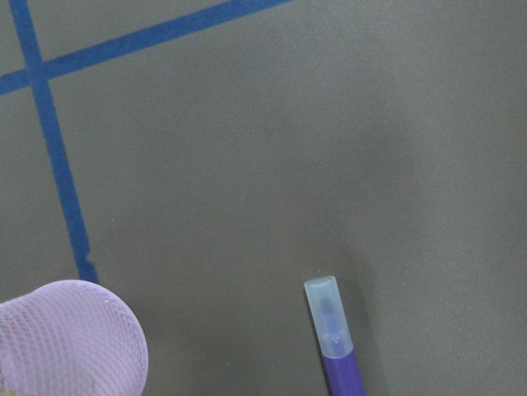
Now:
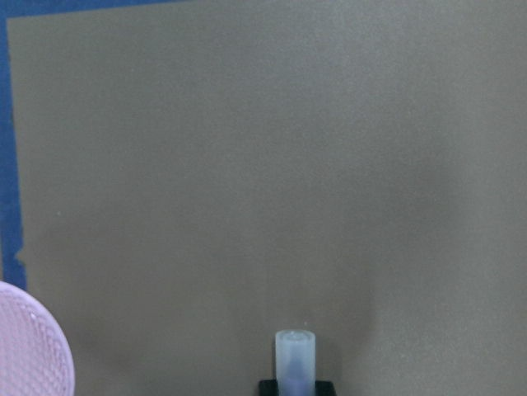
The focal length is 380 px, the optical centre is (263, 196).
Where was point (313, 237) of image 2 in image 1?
[312, 201]
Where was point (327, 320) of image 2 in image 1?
[336, 266]
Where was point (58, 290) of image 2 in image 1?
[122, 279]
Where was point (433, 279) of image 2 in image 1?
[416, 217]
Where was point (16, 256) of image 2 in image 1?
[86, 259]
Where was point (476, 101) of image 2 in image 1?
[423, 67]
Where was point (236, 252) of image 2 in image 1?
[253, 224]
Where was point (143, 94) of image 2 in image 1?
[159, 115]
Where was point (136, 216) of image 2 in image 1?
[171, 211]
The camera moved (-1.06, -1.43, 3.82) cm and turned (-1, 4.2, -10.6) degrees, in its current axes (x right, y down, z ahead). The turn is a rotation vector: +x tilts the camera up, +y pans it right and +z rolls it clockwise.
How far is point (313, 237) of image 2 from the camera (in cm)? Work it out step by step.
Same point in image 1: (312, 201)
Lens distortion: small
Without the rotation = (312, 201) rotated by (1, -4.2, 10.6) degrees = (283, 201)
Shift in y = 201 - 237 = -36 px
Pixels from centre = 201 - 196 = 5 px
Depth = (focal length × move down - pixels from centre × move ahead) / shift = (380 × (-1.43) - 5 × 3.82) / (-36) = (-543.4 - 19.1) / (-36) = -562.5 / (-36) = 15.6 cm
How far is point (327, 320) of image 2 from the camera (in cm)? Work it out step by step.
Same point in image 1: (336, 266)
Lens distortion: small
Without the rotation = (336, 266) rotated by (1, -4.2, 10.6) degrees = (294, 268)
Shift in y = 268 - 320 = -52 px
Pixels from centre = 268 - 196 = 72 px
Depth = (focal length × move down - pixels from centre × move ahead) / shift = (380 × (-1.43) - 72 × 3.82) / (-52) = (-543.4 - 275.04) / (-52) = -818.44 / (-52) = 15.7 cm
